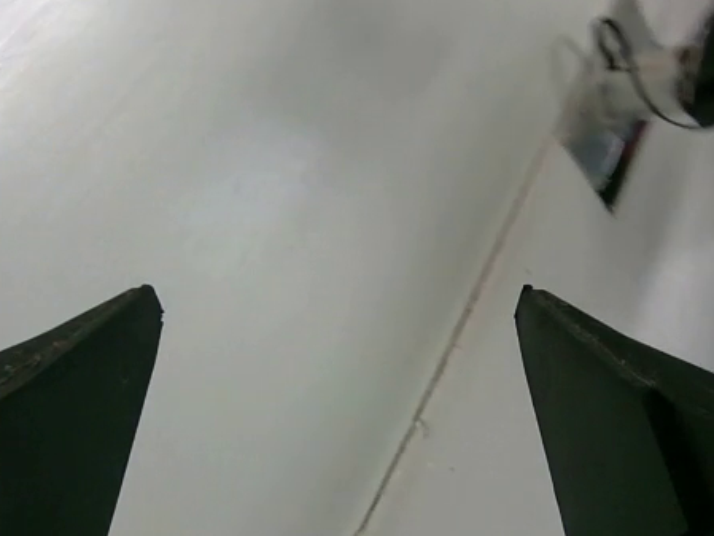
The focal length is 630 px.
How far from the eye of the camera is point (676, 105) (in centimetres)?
54.6

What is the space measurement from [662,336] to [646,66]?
12.52 inches

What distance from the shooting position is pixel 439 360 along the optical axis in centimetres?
49.2

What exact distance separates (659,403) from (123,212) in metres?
0.300

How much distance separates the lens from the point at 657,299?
0.703 m

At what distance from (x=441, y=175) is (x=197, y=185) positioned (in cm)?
19.9

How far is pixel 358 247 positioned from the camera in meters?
0.431

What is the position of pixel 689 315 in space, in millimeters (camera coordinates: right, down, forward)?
(405, 58, 756)

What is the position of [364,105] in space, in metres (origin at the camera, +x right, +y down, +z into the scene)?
(0.005, -0.112, 0.423)

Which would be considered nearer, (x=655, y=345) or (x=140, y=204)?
(x=140, y=204)

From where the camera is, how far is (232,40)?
358 mm

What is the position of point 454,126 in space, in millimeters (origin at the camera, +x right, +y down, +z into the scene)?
(76, -111, 480)

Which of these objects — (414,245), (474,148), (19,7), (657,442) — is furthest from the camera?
(474,148)

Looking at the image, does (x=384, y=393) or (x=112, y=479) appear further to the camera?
(x=384, y=393)

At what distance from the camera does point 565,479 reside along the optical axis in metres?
0.119

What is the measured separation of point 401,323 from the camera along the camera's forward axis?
0.463 m

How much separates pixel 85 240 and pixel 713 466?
309 millimetres

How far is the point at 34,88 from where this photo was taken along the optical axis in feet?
0.971

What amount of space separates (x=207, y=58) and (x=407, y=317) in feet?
0.756

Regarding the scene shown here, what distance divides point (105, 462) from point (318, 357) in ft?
0.973

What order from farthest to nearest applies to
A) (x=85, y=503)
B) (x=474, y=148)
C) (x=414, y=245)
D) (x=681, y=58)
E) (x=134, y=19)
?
(x=681, y=58)
(x=474, y=148)
(x=414, y=245)
(x=134, y=19)
(x=85, y=503)

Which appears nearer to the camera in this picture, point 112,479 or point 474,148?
point 112,479

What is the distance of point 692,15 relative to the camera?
0.712 meters
